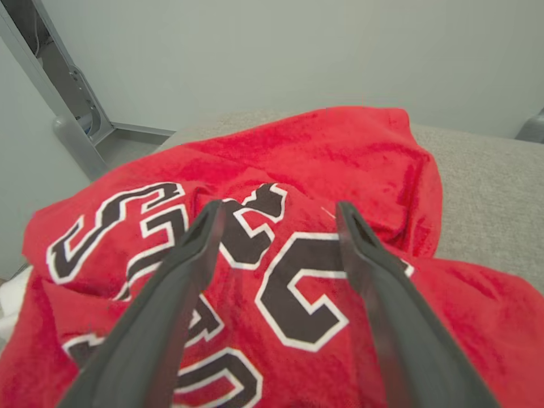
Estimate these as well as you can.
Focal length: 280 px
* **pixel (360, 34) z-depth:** 42 cm
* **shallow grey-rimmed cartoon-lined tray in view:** No
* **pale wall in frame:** Yes
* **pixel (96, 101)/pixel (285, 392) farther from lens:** Pixel (96, 101)
